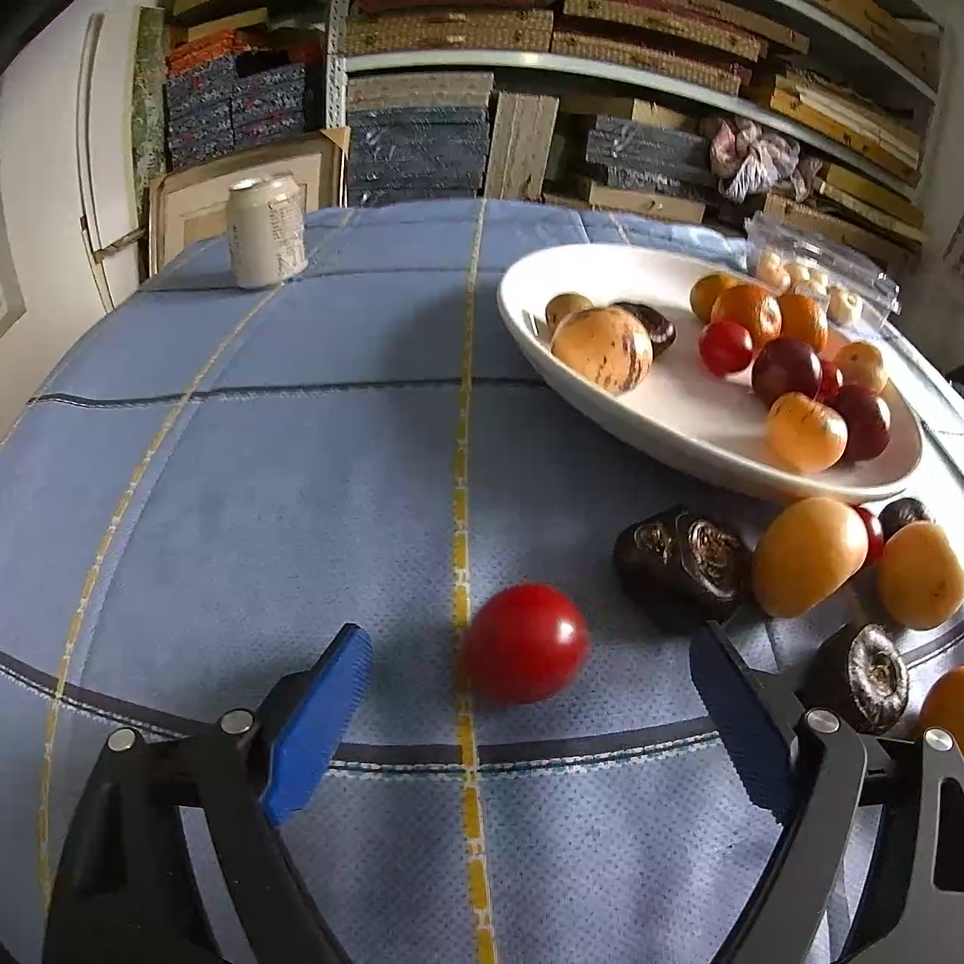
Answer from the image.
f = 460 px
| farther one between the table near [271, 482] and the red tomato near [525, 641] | table |
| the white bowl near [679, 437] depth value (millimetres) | 145 |
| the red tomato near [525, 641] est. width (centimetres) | 3.0 |
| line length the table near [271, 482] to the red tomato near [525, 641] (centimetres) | 12.4 |
